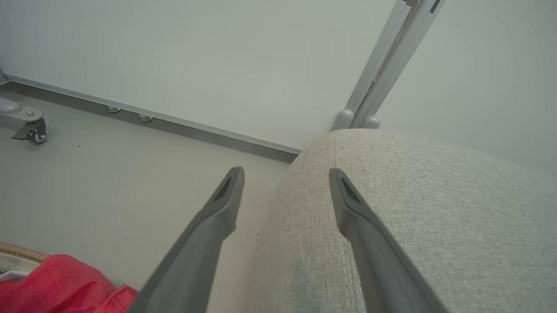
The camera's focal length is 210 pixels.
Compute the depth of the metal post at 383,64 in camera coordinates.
Approx. 470 millimeters
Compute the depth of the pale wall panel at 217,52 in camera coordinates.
Approx. 487 millimeters
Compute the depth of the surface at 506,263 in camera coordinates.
Approx. 132 millimeters
